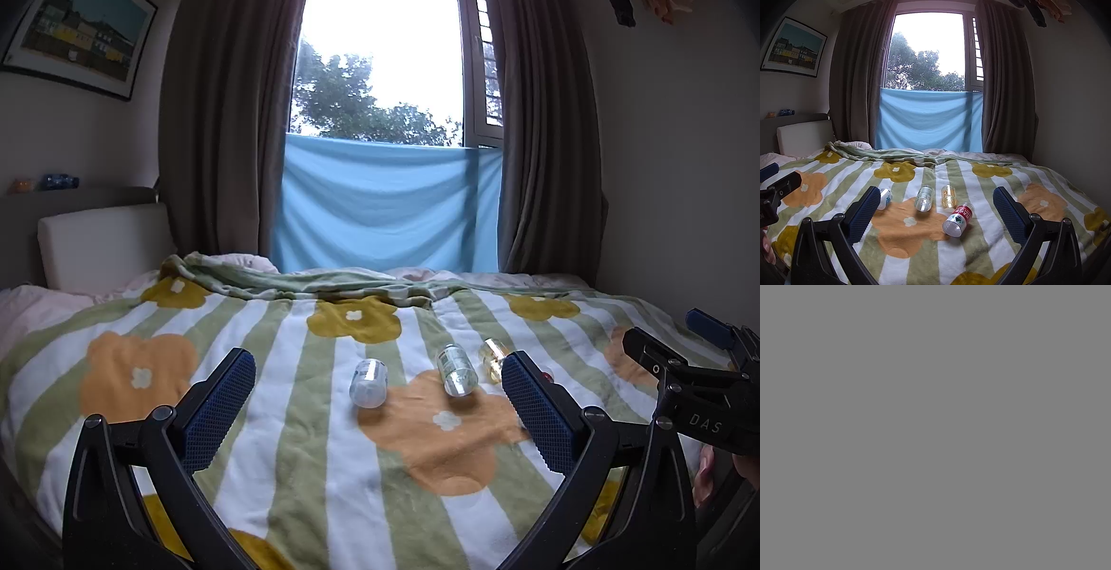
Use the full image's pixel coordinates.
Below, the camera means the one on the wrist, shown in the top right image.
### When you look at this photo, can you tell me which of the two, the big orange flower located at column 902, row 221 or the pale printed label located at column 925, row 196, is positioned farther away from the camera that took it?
The pale printed label

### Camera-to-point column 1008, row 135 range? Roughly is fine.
116 cm

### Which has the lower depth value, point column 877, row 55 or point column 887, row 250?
Point column 887, row 250

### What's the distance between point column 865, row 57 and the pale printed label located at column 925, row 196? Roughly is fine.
129 cm

